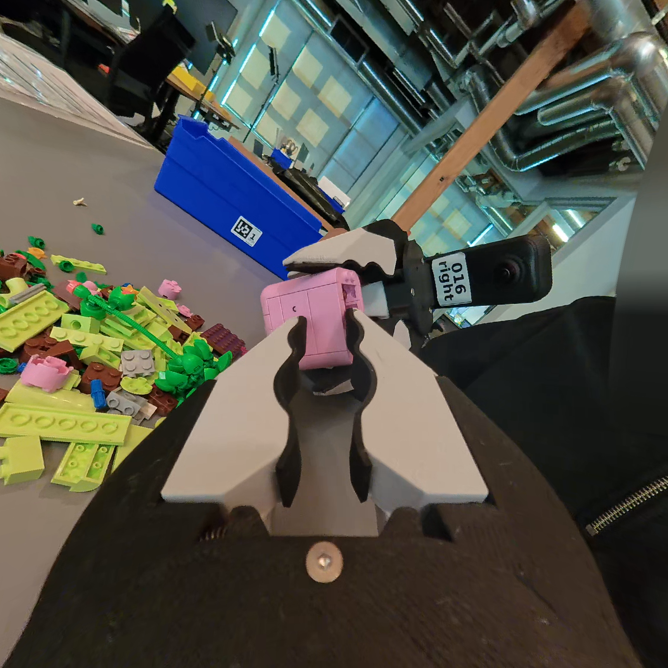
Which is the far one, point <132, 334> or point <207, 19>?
point <207, 19>

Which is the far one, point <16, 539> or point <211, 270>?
point <211, 270>

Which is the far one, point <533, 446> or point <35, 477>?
point <533, 446>

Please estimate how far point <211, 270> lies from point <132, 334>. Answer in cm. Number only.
21.0

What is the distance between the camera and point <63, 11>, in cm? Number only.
149.8

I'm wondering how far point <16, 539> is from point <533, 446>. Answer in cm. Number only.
32.3

